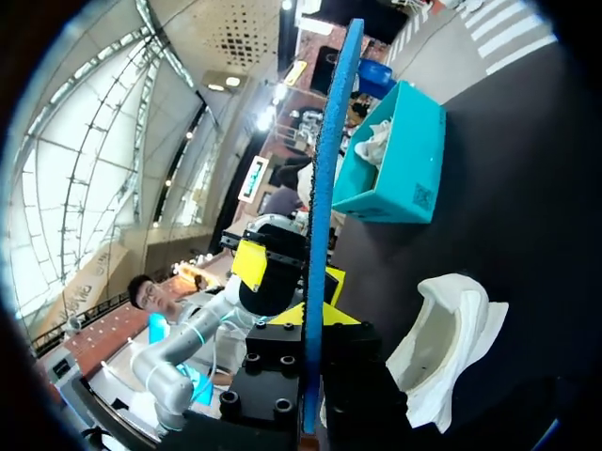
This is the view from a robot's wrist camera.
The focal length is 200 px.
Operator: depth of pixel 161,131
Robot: 3.73 metres
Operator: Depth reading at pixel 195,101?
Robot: 4.48 metres
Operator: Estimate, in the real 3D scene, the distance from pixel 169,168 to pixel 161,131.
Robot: 1.31 metres
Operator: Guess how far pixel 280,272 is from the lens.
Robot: 0.23 metres
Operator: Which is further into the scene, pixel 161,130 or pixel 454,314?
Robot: Pixel 161,130
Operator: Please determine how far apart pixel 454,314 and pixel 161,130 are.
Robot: 6.32 metres
